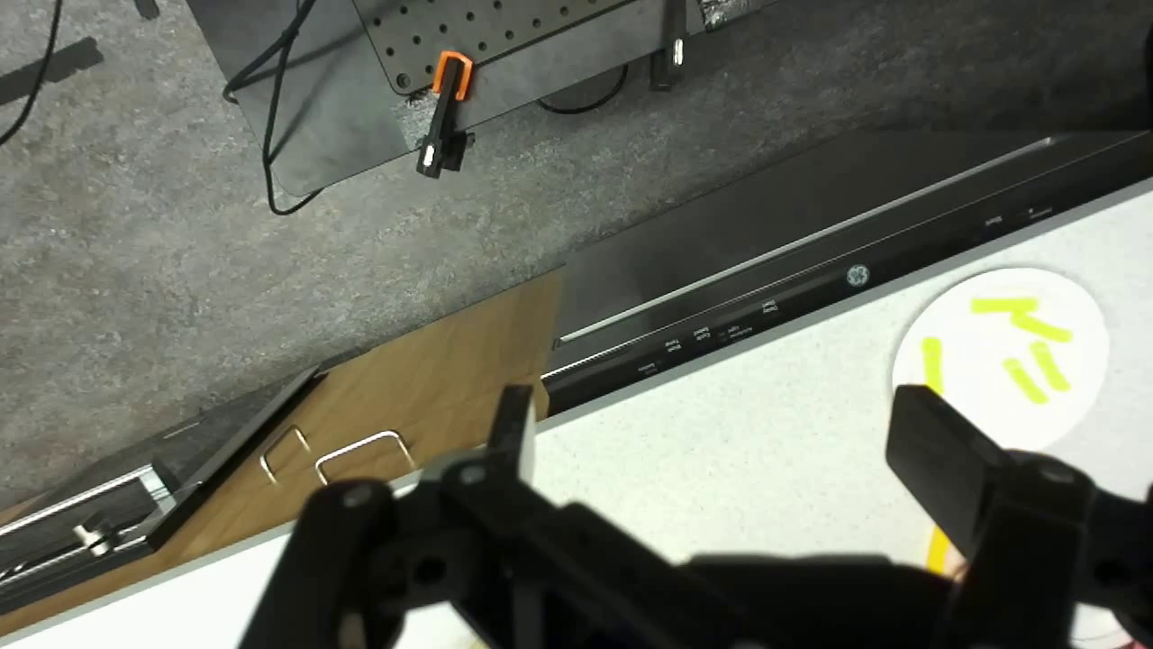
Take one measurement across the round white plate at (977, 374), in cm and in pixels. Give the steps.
Real size ≈ 16.6 cm
Edge pixels: (927, 305), (1098, 395)
Apparent size = √((1098 − 927)² + (395 − 305)²) = 193 px
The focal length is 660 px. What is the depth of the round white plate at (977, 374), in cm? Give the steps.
Distance from the camera = focal length × real size / apparent size = 660 × 16.6 / 193 = 56.8 cm
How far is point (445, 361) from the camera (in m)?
1.005
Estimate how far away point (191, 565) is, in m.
0.657
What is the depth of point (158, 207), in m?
1.333
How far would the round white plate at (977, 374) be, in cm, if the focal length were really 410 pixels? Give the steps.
Distance from the camera = focal length × real size / apparent size = 410 × 16.6 / 193 = 35.3 cm
